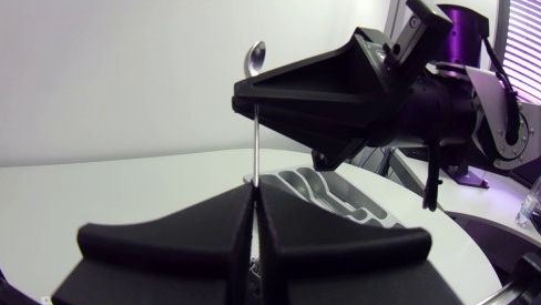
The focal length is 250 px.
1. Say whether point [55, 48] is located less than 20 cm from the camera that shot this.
no
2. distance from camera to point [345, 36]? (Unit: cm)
The depth of point [345, 36] is 73 cm.
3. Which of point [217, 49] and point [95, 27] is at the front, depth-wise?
Between point [95, 27] and point [217, 49], the nearer to the camera turns out to be point [95, 27].
